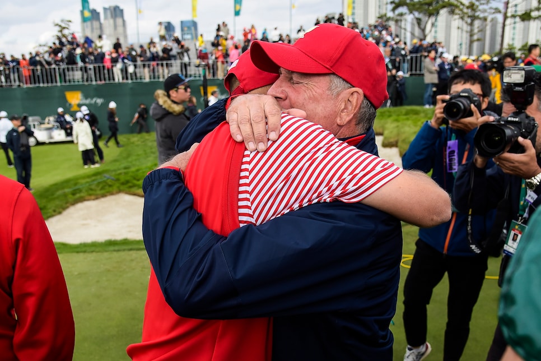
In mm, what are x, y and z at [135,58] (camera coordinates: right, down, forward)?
(-6992, -6323, 22875)

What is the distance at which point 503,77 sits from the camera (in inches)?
102

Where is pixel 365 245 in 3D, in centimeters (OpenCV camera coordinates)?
(26, 18, 120)

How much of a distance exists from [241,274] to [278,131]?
40 cm

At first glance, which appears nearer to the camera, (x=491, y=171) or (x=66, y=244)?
(x=491, y=171)

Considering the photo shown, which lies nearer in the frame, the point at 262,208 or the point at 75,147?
the point at 262,208

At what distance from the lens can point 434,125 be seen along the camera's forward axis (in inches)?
132

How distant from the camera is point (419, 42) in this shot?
71.3 feet

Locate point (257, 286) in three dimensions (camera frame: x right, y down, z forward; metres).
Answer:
(-0.03, 0.27, 1.13)

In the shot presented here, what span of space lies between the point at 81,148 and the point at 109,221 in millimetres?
6477

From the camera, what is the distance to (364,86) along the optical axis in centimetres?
146

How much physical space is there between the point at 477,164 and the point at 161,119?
14.3ft

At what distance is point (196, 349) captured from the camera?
1266mm

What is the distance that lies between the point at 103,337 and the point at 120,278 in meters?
1.24

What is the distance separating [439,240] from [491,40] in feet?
255

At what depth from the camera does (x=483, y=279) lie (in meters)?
3.19

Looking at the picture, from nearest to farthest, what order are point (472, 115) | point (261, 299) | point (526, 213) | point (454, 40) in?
point (261, 299)
point (526, 213)
point (472, 115)
point (454, 40)

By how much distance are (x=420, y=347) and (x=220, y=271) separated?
2.74 meters

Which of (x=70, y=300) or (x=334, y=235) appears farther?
(x=70, y=300)

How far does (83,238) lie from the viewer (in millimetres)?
7406

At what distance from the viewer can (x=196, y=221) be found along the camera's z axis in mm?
1198

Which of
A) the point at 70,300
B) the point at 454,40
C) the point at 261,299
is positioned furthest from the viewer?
the point at 454,40

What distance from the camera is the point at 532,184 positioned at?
2.39m
